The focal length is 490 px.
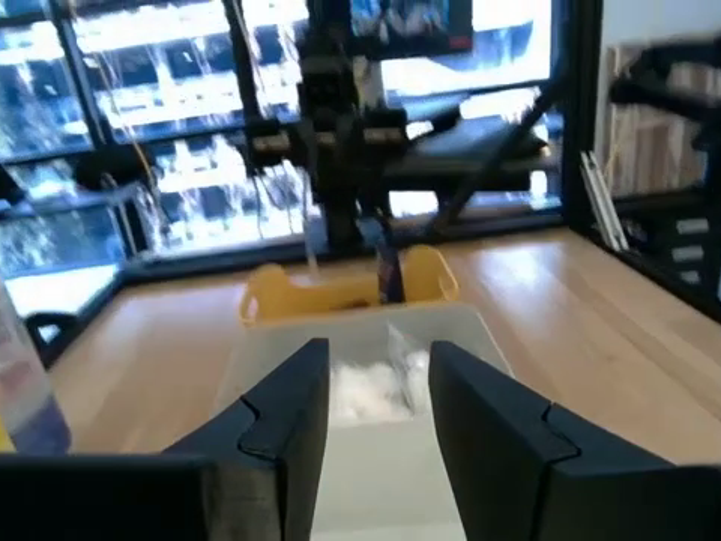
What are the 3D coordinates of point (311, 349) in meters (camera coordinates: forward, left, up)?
(0.098, 0.010, -0.016)

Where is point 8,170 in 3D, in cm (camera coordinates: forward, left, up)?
(215.1, 163.5, 46.4)

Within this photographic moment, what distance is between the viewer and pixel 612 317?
1.698 feet

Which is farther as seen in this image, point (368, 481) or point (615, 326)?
point (615, 326)

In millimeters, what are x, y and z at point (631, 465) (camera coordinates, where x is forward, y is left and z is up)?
(58, -32, -23)

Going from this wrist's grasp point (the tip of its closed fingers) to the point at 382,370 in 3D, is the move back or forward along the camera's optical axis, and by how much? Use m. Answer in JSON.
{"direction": "forward", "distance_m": 0.266}

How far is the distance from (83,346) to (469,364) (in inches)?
24.44

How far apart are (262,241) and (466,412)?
2.591ft

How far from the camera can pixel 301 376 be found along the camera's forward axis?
8.3cm

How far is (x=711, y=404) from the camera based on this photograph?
383 millimetres

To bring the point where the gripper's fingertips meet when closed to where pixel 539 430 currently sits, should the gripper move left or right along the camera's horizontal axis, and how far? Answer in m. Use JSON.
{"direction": "right", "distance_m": 0.020}

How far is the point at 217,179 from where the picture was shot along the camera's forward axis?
342.5 centimetres

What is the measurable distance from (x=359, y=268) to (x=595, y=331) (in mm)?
336

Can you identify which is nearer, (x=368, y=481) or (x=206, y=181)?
(x=368, y=481)

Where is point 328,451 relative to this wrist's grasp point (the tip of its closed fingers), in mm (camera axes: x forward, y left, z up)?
(176, 23, -87)

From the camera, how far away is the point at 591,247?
0.702m

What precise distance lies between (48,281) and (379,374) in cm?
366.6

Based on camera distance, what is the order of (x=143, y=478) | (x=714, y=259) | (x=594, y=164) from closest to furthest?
(x=143, y=478)
(x=594, y=164)
(x=714, y=259)

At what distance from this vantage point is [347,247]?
30.21 inches

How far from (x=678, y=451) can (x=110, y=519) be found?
40.3cm

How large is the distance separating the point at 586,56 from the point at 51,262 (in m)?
3.680

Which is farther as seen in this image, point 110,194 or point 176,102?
point 176,102

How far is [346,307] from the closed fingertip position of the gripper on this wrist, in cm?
45.1

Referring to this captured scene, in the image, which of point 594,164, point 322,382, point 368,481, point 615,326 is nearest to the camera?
point 322,382

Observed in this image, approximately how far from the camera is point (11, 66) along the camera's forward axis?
3.051 metres

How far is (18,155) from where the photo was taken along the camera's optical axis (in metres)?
3.200

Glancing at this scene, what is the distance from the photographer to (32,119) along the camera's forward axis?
10.396 ft
